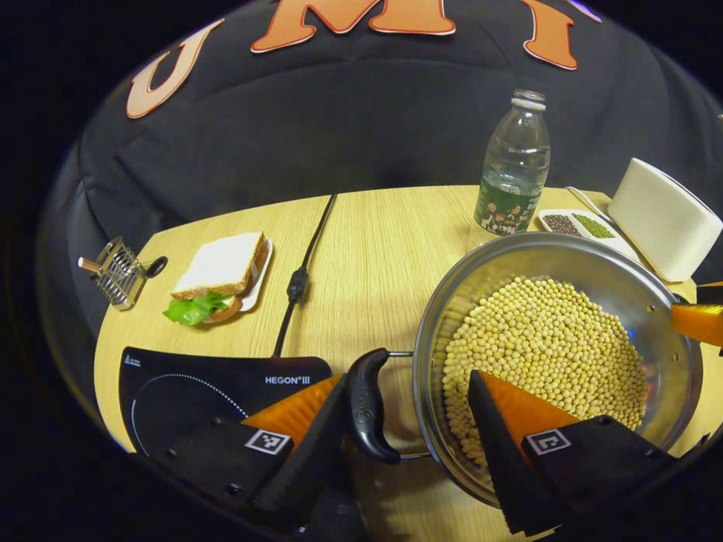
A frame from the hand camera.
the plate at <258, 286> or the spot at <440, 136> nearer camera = plate at <258, 286>
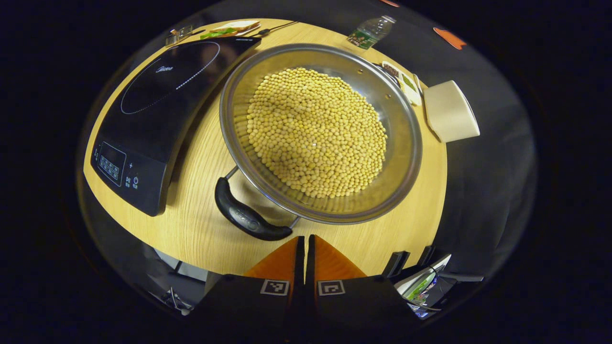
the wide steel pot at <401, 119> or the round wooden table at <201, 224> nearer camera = round wooden table
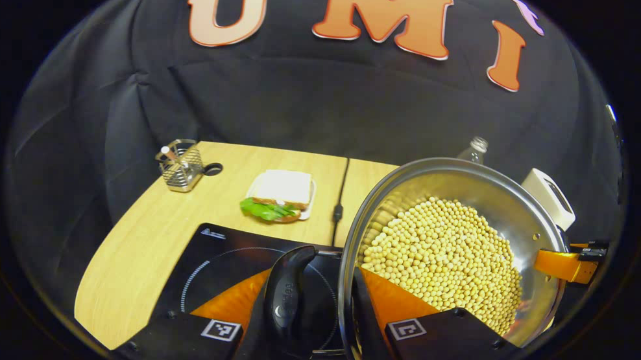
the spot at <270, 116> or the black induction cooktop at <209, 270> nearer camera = black induction cooktop at <209, 270>
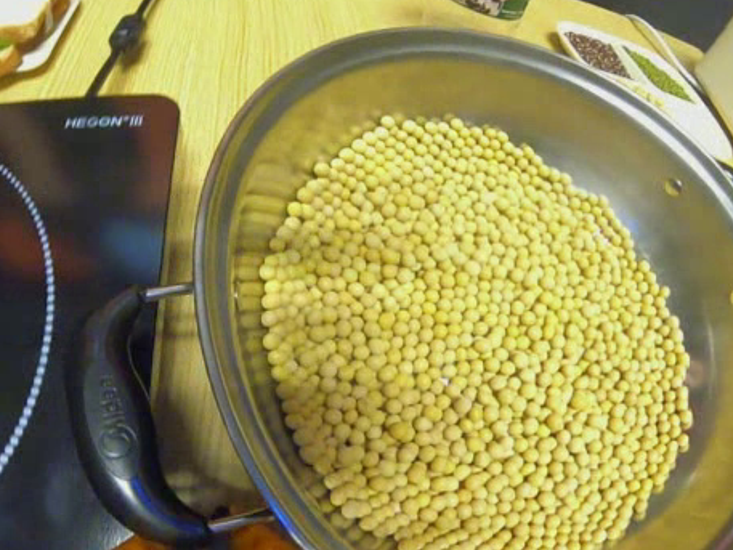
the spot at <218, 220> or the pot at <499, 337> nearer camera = spot at <218, 220>
